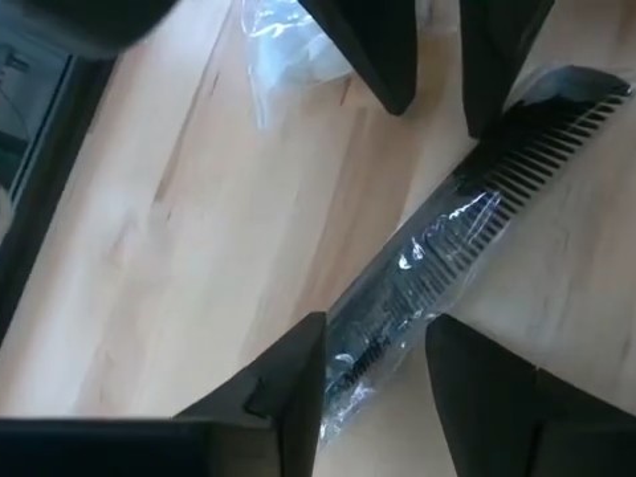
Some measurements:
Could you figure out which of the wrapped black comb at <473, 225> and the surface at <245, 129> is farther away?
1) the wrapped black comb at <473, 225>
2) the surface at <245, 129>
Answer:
2
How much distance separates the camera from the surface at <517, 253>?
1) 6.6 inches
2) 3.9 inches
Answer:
2
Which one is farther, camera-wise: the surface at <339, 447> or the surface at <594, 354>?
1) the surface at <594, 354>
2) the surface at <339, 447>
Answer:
2
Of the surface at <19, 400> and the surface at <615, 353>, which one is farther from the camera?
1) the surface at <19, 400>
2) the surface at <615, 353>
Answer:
1
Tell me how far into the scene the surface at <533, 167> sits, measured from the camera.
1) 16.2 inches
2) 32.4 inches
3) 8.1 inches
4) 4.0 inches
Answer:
4
